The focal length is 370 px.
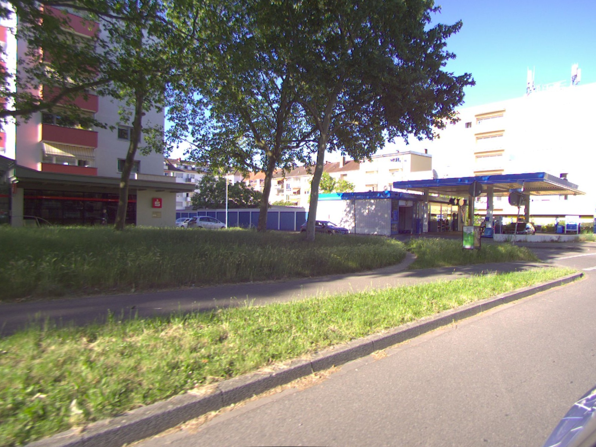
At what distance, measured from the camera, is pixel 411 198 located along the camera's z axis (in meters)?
37.7

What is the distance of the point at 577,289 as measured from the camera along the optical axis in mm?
8494

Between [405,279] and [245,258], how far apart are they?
150 inches

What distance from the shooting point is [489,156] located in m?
61.2

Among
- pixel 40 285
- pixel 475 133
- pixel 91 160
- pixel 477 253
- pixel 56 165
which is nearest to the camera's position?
pixel 40 285

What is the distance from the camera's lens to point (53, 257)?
6.95 meters

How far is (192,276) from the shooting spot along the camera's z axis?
7658 millimetres

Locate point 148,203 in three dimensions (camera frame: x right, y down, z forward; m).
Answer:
(-12.66, -1.63, 31.06)

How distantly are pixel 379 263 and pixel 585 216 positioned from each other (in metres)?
56.0

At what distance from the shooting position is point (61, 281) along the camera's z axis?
6.58 m

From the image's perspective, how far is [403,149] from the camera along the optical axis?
73339mm

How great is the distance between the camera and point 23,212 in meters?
25.3

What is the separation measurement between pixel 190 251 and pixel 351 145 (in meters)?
17.2

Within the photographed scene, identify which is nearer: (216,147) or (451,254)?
(451,254)

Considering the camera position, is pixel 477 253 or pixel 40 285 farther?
pixel 477 253

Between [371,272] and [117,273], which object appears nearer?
[117,273]

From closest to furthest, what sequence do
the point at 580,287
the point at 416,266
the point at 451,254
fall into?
the point at 580,287, the point at 416,266, the point at 451,254

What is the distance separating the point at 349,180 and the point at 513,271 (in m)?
61.9

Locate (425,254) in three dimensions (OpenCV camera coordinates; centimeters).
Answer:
(473, 111, 1384)

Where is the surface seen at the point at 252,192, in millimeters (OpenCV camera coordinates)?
(-7782, -5179, 63243)

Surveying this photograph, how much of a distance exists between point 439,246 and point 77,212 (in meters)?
25.7

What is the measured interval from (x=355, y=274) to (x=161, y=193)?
2660 cm

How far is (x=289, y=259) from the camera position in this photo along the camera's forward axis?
984 cm
